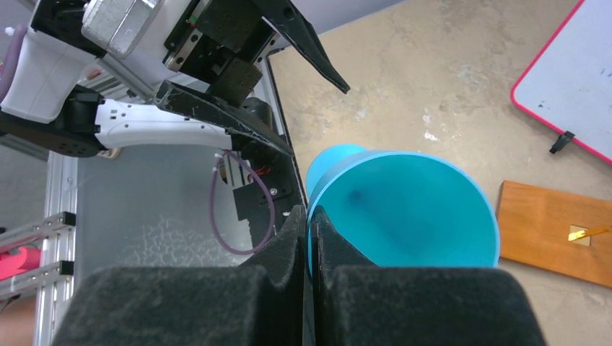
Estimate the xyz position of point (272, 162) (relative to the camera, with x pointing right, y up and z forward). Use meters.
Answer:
(-0.076, 0.030, 0.603)

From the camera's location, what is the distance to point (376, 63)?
64.6cm

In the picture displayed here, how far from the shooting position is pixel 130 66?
734 mm

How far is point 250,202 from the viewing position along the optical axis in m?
0.596

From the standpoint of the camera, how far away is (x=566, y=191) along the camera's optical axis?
0.482 m

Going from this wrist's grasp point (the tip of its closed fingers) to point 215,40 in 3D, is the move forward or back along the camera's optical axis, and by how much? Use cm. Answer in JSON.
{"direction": "forward", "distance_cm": 8.5}

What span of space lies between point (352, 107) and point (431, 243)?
495mm

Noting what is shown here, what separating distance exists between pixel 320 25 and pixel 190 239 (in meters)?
0.550

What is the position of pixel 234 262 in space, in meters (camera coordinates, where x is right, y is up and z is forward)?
(-0.139, -0.153, 0.565)

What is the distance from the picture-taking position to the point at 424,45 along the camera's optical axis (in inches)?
24.90

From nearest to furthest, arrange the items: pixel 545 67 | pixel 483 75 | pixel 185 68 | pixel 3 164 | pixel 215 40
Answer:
pixel 215 40, pixel 185 68, pixel 545 67, pixel 483 75, pixel 3 164

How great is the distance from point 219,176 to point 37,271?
42.6cm

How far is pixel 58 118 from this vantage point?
0.427 m

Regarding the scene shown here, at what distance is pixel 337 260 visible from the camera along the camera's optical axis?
0.081 metres

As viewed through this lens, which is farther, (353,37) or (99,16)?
(353,37)

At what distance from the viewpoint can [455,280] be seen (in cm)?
3.4

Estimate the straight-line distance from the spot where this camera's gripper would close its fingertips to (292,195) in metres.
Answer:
0.435

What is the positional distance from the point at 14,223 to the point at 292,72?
2028 millimetres

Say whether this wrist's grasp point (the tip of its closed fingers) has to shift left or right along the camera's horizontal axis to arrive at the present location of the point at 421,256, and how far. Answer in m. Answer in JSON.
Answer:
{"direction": "right", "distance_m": 0.060}

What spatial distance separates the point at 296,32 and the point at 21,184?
2385 millimetres

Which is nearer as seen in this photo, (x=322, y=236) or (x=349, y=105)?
(x=322, y=236)

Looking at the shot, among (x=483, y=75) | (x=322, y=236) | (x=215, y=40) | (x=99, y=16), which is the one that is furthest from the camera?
(x=483, y=75)

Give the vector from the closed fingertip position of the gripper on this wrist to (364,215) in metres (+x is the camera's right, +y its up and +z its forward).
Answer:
(0.035, -0.008, 0.050)

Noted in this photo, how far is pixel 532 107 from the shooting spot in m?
0.506

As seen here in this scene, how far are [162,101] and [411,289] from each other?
0.786ft

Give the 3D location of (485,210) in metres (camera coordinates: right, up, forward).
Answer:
(0.074, -0.014, 0.134)

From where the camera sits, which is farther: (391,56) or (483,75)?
(391,56)
